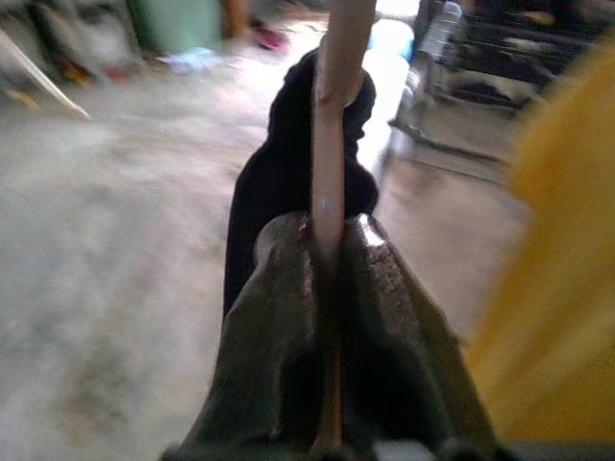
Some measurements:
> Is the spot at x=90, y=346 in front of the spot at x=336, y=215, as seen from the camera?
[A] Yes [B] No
B
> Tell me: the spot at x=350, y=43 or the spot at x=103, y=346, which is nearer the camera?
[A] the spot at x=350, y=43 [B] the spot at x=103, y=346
A
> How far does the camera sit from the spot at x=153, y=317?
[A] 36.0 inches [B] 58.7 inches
A
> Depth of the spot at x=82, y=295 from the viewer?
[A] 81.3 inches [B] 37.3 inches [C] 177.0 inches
B
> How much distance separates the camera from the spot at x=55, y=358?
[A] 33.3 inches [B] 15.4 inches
A
